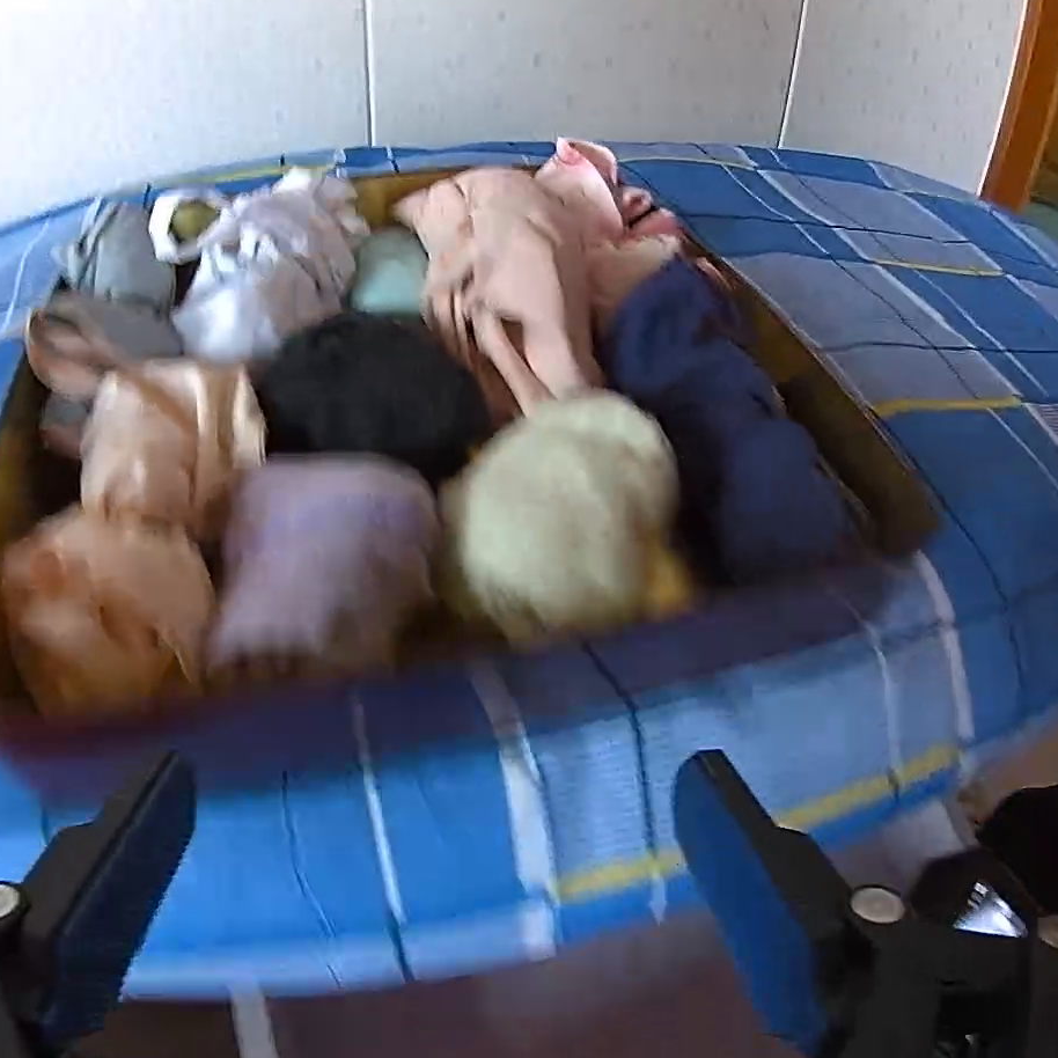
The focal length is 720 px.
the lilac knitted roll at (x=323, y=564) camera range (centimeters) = 18.5
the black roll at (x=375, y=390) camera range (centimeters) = 23.2
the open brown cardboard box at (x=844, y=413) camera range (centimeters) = 21.2
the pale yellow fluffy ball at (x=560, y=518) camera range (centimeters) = 18.6
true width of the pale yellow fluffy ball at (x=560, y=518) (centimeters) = 6.8
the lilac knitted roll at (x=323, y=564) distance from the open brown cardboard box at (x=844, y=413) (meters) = 0.178
